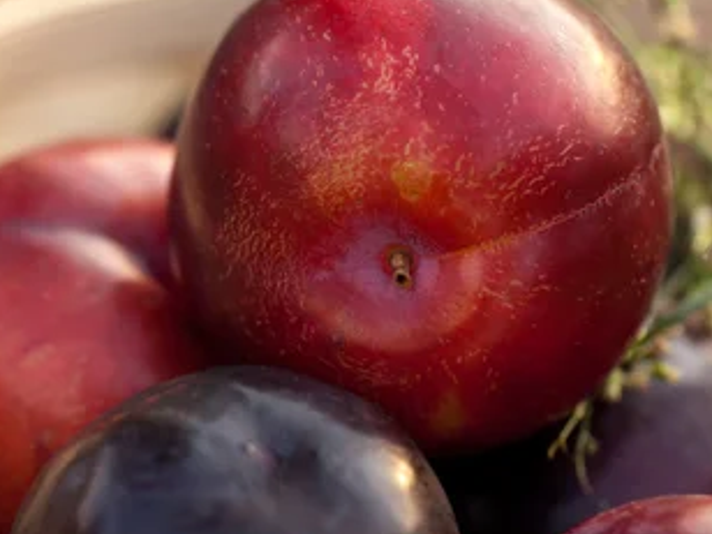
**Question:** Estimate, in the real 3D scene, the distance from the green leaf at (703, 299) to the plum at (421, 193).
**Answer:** 0.052 metres

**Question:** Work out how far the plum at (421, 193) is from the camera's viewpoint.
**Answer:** 0.326 metres

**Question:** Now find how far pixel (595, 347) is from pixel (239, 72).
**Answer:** 0.057 metres

